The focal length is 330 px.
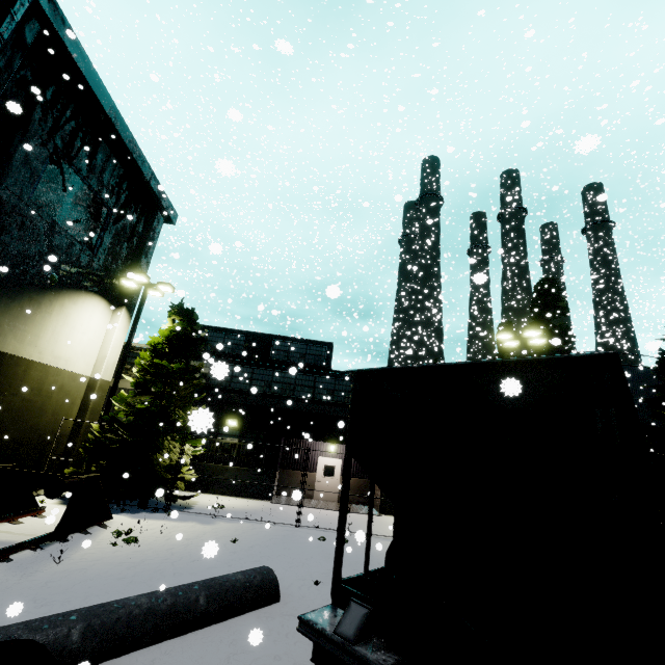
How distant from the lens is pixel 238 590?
680 cm

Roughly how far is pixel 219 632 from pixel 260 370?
599 inches

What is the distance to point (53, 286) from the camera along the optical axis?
13.4m

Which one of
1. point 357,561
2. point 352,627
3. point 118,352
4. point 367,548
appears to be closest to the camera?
point 352,627

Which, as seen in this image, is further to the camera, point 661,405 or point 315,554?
point 661,405

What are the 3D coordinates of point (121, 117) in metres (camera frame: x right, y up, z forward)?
(-9.20, 9.34, 14.47)

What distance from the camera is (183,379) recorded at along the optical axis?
1575 cm

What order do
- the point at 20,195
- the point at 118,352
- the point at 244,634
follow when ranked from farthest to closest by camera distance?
the point at 118,352 → the point at 20,195 → the point at 244,634

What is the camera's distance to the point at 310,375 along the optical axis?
68.3 feet

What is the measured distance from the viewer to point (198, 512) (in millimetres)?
14055

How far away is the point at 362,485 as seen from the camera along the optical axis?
20.8m

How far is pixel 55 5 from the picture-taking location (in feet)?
35.1

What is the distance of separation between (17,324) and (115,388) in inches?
177

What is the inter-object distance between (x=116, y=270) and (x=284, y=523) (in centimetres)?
1483

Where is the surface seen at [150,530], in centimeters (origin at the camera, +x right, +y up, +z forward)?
(-604, -656, 1102)

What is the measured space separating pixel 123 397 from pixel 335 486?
515 inches

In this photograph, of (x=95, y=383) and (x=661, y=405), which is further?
(x=661, y=405)

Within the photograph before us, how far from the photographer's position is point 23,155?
11352 millimetres

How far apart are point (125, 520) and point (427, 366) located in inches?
503

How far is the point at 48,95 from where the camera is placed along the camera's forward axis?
11969 mm

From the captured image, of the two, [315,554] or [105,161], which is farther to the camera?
[105,161]

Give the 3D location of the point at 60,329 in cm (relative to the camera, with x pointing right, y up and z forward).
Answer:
(-1148, 11, 1405)

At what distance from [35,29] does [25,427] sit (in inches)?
545
